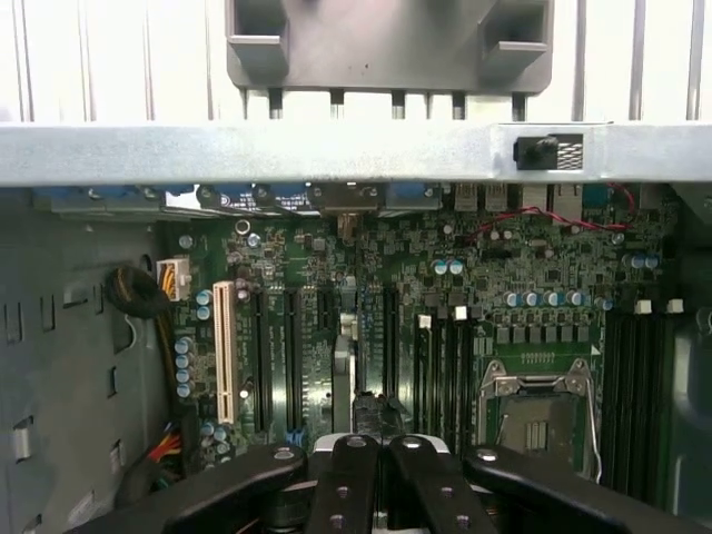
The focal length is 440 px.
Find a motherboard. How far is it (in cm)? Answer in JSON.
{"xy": [458, 314], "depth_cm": 25.8}
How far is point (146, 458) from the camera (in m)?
0.229
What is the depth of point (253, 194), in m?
0.157
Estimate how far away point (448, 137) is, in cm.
11.9
